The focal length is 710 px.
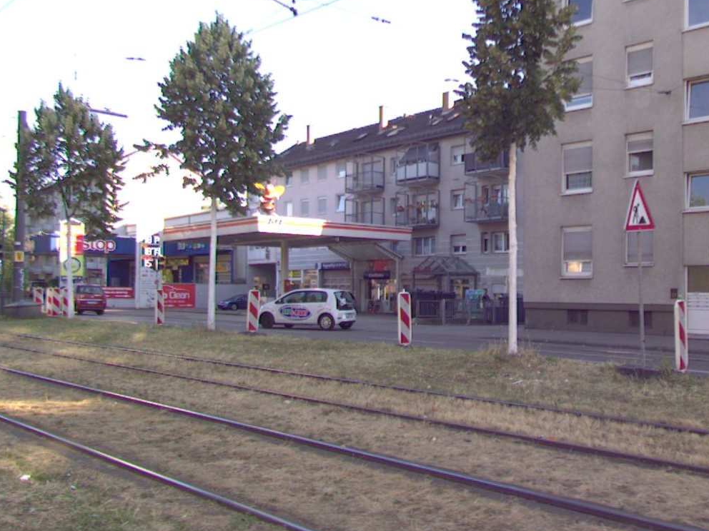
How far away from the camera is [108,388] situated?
1136cm

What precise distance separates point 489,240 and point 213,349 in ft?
98.1

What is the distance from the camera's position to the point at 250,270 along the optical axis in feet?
223

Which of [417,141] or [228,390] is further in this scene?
[417,141]

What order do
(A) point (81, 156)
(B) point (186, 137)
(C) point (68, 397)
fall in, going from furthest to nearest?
(A) point (81, 156), (B) point (186, 137), (C) point (68, 397)

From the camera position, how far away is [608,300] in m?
21.4

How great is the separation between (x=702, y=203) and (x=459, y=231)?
2570cm

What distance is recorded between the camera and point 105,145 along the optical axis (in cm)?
2660

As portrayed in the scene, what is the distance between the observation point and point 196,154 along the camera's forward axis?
18222 mm

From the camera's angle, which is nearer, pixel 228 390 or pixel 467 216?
pixel 228 390

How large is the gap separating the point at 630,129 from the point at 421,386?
1391 cm

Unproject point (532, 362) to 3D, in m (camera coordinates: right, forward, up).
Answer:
(3.00, 11.68, -1.60)

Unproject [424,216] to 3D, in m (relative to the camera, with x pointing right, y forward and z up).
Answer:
(4.73, 47.17, 3.18)

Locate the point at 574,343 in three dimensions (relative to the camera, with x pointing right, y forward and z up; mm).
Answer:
(6397, 20058, -2217)

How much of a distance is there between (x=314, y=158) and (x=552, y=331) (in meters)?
42.5

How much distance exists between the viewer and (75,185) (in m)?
25.5

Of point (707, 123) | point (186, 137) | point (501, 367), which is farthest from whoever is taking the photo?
point (707, 123)

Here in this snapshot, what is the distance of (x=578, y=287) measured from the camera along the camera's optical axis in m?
22.2

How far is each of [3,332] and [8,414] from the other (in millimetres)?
18817

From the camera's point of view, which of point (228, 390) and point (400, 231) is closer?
point (228, 390)

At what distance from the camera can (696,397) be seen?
28.2 feet

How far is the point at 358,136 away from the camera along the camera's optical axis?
205ft

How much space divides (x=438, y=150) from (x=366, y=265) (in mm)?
10640
